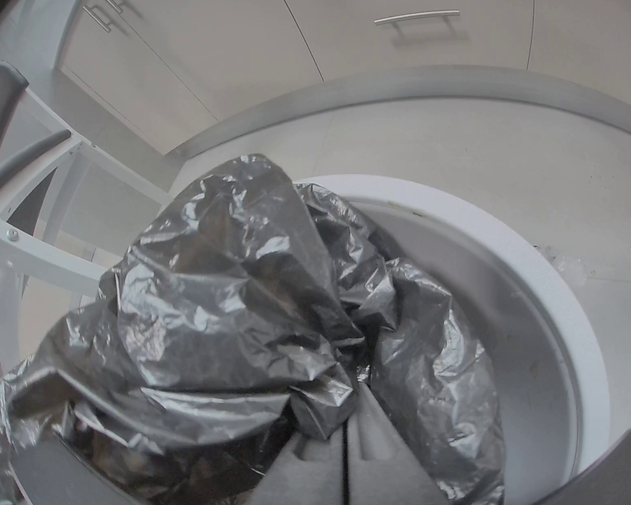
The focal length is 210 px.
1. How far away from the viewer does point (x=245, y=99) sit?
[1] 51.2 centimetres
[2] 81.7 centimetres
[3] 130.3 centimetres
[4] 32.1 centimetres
1
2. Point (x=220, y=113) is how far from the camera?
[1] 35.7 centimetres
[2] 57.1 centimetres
2
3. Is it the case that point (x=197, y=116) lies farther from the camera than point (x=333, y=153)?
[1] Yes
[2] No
1
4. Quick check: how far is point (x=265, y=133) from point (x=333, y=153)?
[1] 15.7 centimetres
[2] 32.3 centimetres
2
